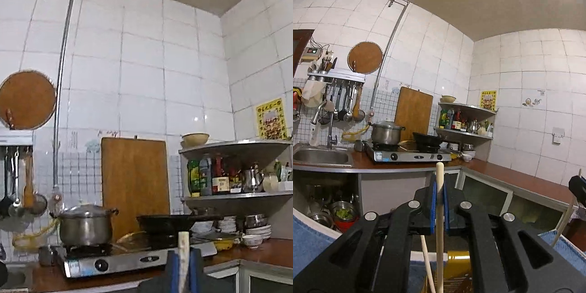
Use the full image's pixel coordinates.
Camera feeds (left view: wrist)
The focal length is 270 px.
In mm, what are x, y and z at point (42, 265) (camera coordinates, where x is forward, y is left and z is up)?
(1209, 549, -574)

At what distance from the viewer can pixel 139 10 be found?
1.938m

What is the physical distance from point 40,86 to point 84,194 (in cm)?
68.5

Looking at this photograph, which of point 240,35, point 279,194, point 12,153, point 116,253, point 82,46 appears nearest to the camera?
point 116,253

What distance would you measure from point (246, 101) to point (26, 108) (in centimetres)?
155.3

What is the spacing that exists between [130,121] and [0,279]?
5.169 ft

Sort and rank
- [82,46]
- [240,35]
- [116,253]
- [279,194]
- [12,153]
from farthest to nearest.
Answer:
1. [240,35]
2. [82,46]
3. [279,194]
4. [12,153]
5. [116,253]

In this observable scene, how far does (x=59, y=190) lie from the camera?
4.480 feet

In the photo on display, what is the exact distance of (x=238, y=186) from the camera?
1607mm

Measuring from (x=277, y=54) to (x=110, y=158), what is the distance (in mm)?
1358

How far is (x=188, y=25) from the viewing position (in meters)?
2.117

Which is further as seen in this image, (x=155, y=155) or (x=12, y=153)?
(x=155, y=155)

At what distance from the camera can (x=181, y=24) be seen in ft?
6.835

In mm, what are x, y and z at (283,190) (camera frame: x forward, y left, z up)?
(1475, -829, -252)

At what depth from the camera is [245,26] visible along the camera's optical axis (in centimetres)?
201.2

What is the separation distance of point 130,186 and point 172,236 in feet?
1.477

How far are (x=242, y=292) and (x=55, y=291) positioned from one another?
862 millimetres

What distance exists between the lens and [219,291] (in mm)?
81

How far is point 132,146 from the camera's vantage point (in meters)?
1.667

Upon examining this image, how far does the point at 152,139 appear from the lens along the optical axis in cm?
175.9

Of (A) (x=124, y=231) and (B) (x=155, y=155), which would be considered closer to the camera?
(A) (x=124, y=231)

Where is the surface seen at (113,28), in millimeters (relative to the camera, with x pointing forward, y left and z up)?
(1803, 250, 843)

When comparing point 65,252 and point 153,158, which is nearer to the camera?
point 65,252
